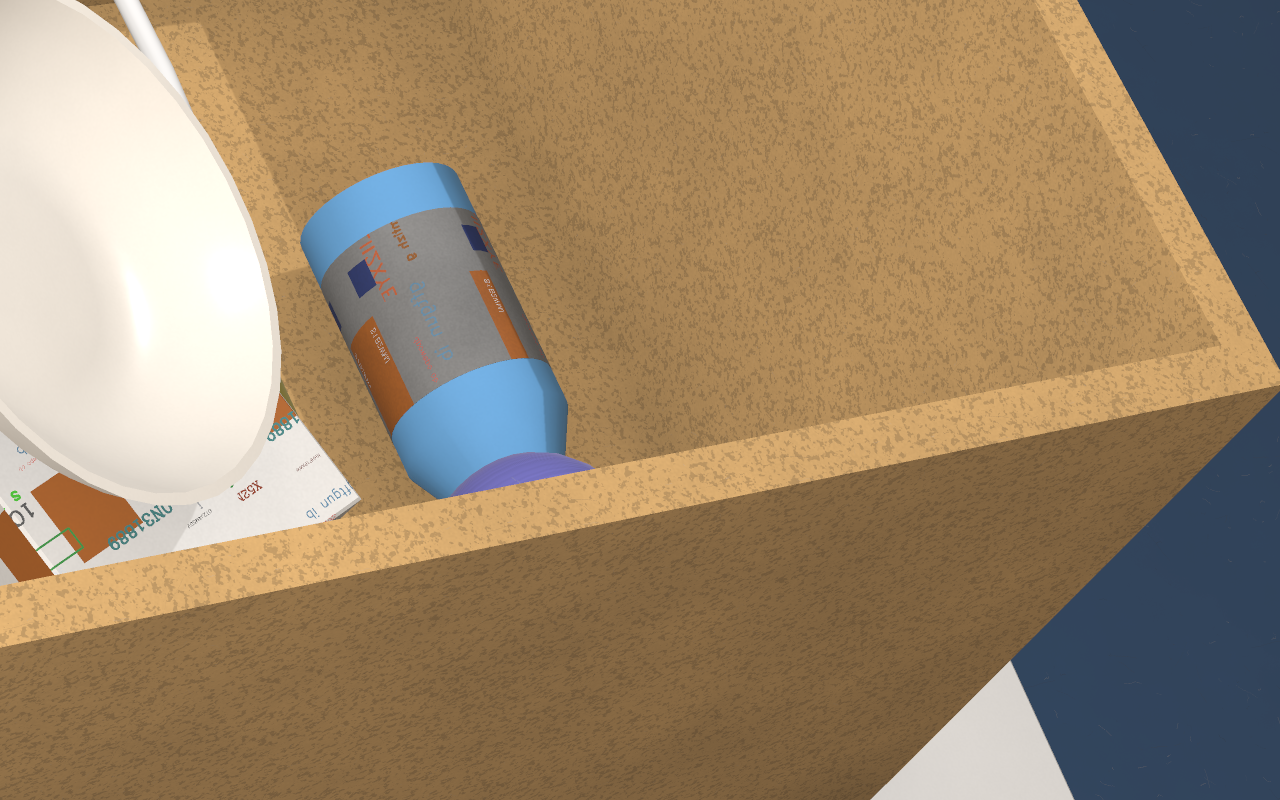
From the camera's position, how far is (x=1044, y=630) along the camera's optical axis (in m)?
2.645

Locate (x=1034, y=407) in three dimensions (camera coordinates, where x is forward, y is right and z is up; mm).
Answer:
(1162, 93, -2)

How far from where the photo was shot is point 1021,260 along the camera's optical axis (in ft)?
4.126

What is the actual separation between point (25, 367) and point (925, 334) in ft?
0.911

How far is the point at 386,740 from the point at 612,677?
0.204ft

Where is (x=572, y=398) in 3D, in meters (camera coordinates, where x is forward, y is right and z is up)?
(1.393, -0.019, 0.000)

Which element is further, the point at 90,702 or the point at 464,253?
the point at 464,253

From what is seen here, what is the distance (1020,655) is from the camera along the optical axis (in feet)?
8.621

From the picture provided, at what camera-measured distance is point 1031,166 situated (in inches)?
49.17

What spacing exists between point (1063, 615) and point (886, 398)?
1.360 m

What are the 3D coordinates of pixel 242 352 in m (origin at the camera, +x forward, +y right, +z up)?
(1.160, -0.094, 0.011)

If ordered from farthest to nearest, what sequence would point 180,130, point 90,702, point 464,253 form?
point 464,253 → point 180,130 → point 90,702

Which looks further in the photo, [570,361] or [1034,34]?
[570,361]

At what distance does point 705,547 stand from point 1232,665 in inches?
62.94

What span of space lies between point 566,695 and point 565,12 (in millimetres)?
291

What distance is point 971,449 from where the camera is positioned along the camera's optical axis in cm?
114.7

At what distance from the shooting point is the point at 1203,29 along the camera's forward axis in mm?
2962

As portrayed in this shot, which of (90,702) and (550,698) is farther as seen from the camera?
(550,698)

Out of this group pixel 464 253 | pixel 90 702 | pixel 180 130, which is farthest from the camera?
pixel 464 253

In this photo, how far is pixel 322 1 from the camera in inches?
56.39

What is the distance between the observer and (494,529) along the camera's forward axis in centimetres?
107.1

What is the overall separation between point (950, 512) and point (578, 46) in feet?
0.891

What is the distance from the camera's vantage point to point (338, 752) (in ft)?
3.748
